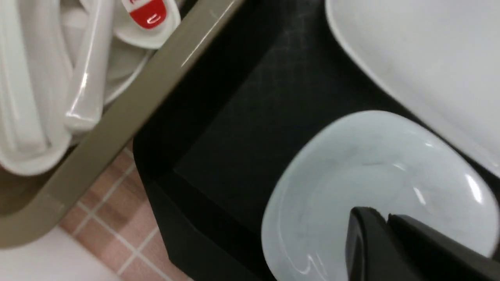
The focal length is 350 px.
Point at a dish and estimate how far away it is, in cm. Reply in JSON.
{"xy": [371, 168], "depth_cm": 23.3}
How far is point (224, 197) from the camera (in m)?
0.24
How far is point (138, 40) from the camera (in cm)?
18.6
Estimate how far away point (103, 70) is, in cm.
17.1
